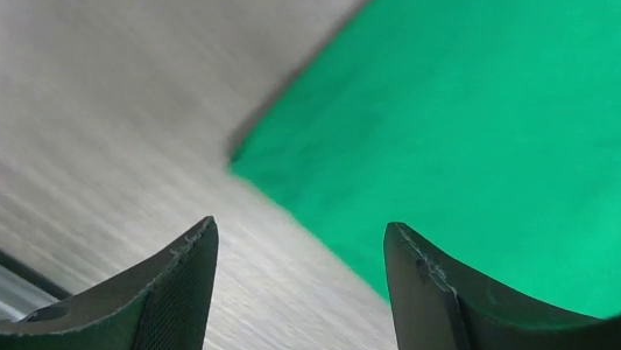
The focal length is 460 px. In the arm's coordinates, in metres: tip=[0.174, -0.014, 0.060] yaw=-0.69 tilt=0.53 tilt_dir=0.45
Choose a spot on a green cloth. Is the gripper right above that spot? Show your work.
Green cloth: pixel (495, 107)
Going straight down, the gripper lands at: (275, 172)
Gap right in the image ~ 0.102 m
Gap up in the image ~ 0.024 m
Image right, in the arm's axes = (cos(yaw), sin(yaw)) = (cos(-0.69), sin(-0.69)) = (0.771, -0.637)
Image up, in the arm's axes = (-sin(yaw), cos(yaw)) = (0.637, 0.771)
Move = gap right * image right + gap up * image up = 0.102 * (0.771, -0.637) + 0.024 * (0.637, 0.771) = (0.094, -0.046) m
Goal = tip + move = (0.174, -0.014) + (0.094, -0.046) = (0.268, -0.060) m
Distance to move = sqrt(0.094**2 + (-0.046)**2) = 0.105 m
Lined up (within 0.02 m)? 0.105 >= 0.02, so no
